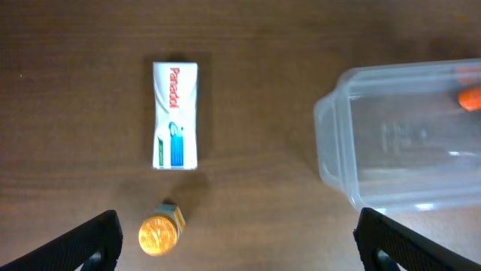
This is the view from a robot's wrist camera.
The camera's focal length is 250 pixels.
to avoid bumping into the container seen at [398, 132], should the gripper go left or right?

left

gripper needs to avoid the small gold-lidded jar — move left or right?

right

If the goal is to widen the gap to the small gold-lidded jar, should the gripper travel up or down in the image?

up

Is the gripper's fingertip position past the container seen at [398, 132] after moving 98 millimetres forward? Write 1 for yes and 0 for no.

0

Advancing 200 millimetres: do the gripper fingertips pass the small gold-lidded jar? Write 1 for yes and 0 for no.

1

